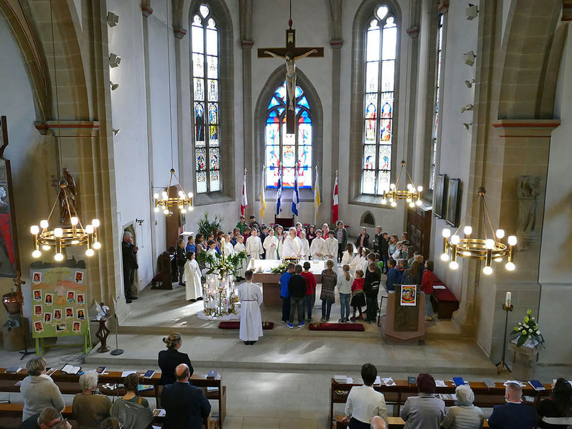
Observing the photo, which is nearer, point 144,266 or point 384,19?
point 144,266

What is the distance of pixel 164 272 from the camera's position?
14742mm

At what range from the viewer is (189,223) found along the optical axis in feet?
60.8

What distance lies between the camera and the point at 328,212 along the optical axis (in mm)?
21125

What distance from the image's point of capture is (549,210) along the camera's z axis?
10.2m

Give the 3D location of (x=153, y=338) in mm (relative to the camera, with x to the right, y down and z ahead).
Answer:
(-2979, 2778, 11766)

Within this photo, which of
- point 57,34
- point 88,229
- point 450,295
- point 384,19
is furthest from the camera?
point 384,19

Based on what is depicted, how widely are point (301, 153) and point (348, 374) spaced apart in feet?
41.0

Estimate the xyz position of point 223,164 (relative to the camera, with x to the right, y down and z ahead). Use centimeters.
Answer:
(-242, -195, 2044)

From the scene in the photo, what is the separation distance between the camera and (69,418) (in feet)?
24.8

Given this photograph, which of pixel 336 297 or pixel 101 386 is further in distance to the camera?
pixel 336 297

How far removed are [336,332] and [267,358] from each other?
1.93 m

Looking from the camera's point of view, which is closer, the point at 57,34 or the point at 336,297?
the point at 57,34

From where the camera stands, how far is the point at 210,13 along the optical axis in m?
19.2

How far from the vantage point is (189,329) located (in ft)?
39.4

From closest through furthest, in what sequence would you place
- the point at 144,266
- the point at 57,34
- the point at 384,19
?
the point at 57,34 < the point at 144,266 < the point at 384,19

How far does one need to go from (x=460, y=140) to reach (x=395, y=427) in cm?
767

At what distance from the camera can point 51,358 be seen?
35.8 ft

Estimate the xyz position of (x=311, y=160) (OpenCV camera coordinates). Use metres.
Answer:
(1.05, -2.19, 21.34)

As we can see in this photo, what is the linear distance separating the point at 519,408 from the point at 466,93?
8.11 metres

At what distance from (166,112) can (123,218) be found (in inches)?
205

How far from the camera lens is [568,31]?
9.43m

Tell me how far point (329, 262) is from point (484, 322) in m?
3.50
